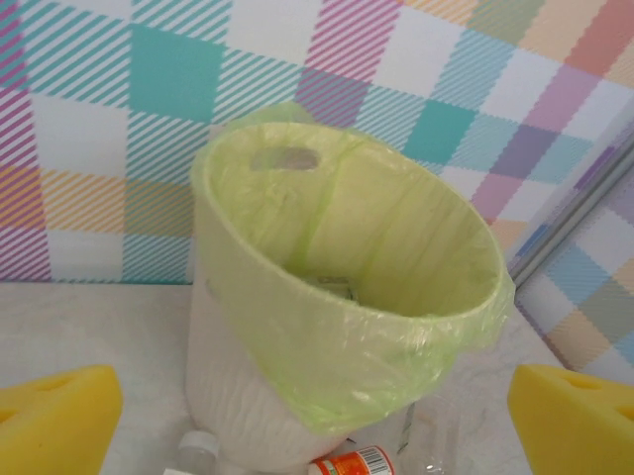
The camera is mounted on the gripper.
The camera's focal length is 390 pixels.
Query: nearer the camera? the surface at (165, 39) or the surface at (345, 302)
Result: surface at (345, 302)
Query: Give the depth of the surface at (565, 191) relative to the camera. Measure in millimeters.
Result: 709
Query: Which one is farther, camera-wise: the surface at (309, 185) or the surface at (501, 341)?
Result: surface at (501, 341)
